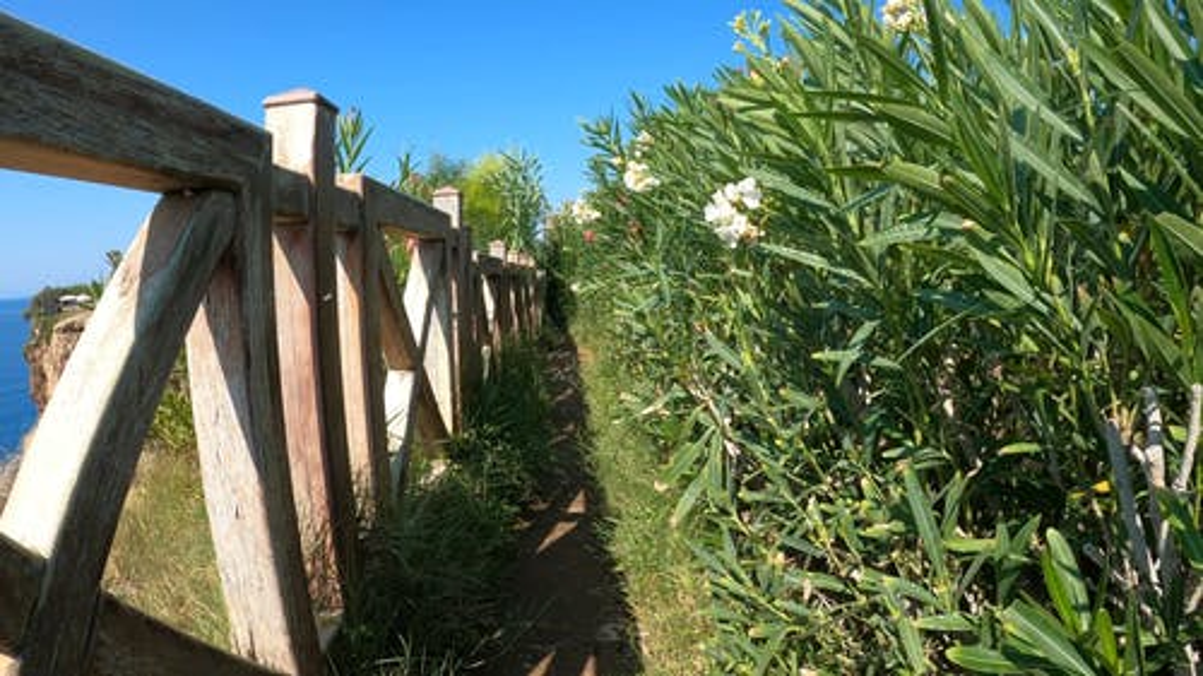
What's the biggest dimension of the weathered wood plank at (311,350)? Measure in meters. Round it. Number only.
0.94
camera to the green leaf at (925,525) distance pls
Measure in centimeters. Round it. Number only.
152
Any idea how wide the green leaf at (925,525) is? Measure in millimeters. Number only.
22
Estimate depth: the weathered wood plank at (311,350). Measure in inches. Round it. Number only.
90
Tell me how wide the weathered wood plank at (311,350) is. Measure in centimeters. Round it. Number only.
10
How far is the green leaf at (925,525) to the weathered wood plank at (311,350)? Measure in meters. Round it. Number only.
1.21
